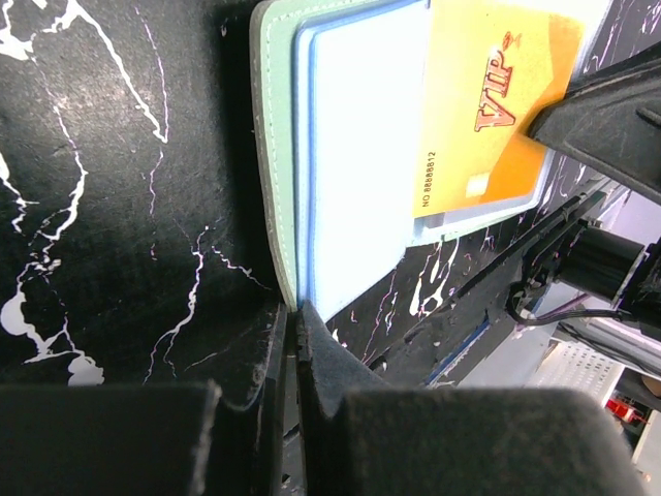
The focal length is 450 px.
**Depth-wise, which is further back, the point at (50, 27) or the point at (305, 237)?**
the point at (305, 237)

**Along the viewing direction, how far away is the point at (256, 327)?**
11 cm

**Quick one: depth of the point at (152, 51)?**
8 cm

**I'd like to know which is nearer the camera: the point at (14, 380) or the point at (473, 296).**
the point at (14, 380)

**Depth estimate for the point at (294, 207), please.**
12 cm

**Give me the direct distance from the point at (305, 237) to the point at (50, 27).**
8 cm

